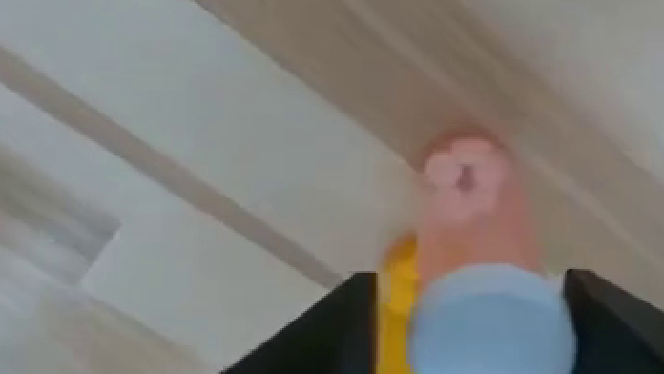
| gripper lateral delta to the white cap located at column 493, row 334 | right 2 mm |
